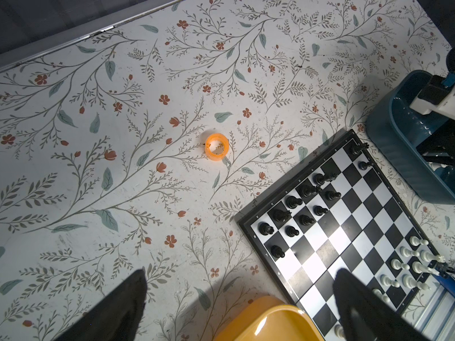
1. If I rotate the picture 270 degrees clockwise, is the gripper above or below the floral printed tabletop covering at column 100, row 195?
Above.
2. Suppose someone pokes the deep teal plastic tray at column 430, row 183 so it slides left in the picture; does it go away from the centre or toward the centre of the frame?
Toward the centre.
